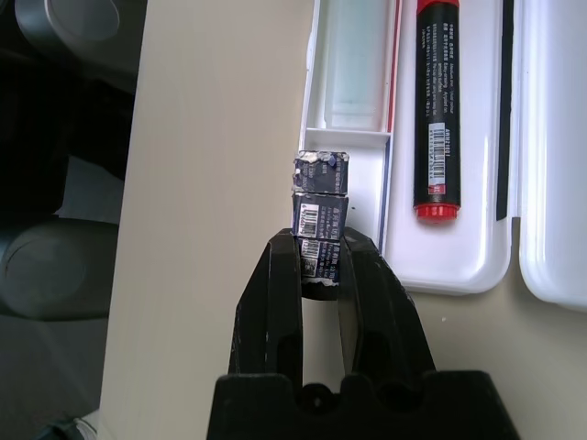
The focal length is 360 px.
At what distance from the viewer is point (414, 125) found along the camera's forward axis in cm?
15.9

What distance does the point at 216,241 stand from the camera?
16.8cm

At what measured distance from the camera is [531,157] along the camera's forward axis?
142mm

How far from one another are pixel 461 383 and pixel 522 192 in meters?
0.11

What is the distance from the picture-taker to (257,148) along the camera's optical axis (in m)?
0.17

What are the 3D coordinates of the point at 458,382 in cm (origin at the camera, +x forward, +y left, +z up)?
(6.0, -2.9, -2.7)

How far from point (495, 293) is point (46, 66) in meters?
0.40

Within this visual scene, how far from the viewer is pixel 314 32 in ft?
0.56

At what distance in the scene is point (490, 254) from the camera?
14.8cm

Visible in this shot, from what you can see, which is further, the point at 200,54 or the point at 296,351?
the point at 200,54

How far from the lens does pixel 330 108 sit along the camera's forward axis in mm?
164

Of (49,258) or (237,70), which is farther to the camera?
(49,258)

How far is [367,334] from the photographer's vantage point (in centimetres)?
7.8

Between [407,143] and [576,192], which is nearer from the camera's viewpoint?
[576,192]

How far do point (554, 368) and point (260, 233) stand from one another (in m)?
0.13

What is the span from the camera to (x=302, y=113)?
0.17 m

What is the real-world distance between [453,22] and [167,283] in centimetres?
17.2

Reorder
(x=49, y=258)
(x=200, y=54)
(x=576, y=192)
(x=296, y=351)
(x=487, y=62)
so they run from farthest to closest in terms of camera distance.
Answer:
(x=49, y=258), (x=200, y=54), (x=487, y=62), (x=576, y=192), (x=296, y=351)

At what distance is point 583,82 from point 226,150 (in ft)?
0.47

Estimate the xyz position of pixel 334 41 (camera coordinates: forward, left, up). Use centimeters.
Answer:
(16.9, -2.2, 8.4)

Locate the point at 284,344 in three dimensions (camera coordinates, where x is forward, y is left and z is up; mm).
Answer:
(77, 1, -26)

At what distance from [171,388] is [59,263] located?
0.21 meters

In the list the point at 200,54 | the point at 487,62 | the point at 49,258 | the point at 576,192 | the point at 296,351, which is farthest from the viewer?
the point at 49,258
